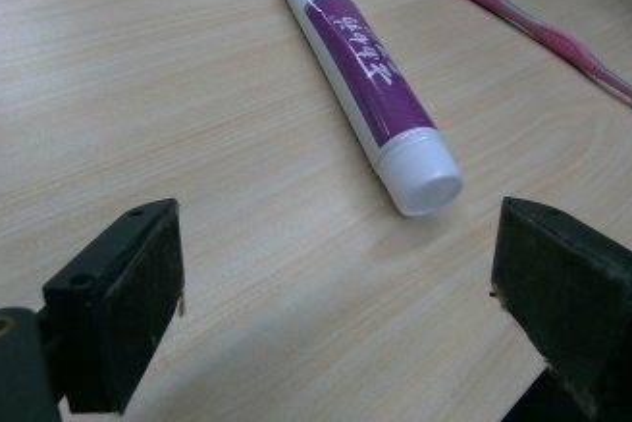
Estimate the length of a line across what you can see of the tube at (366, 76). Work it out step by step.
Actual span ≈ 2.9 cm
Edge pixels: (335, 94), (393, 63)
Span in the image = √((393 − 335)² + (94 − 63)²) = 66 px
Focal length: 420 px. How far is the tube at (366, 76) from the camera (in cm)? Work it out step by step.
Distance from the camera = focal length × actual span ÷ span in the image = 420 × 2.9 ÷ 66 = 18.5 cm
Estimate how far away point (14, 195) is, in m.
0.144
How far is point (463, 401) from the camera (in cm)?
13.6
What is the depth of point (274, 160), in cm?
17.7
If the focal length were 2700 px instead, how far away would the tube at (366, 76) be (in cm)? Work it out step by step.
Distance from the camera = focal length × actual span ÷ span in the image = 2700 × 2.9 ÷ 66 = 118.6 cm
